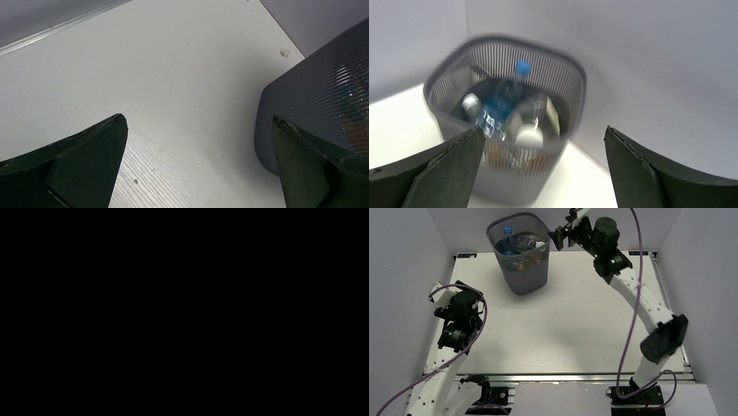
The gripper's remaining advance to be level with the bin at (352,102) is 4.1 inches.
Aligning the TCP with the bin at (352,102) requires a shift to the right.
